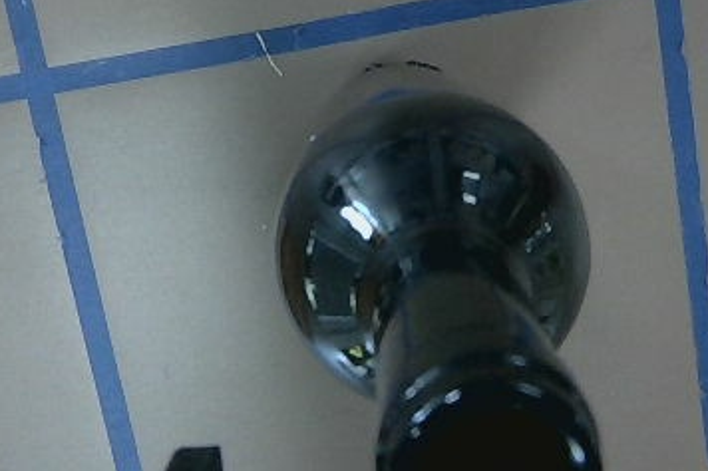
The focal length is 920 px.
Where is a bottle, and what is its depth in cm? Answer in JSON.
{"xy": [430, 225], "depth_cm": 18.4}
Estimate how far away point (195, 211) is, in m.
0.361
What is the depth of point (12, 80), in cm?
34.9
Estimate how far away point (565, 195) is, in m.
0.208
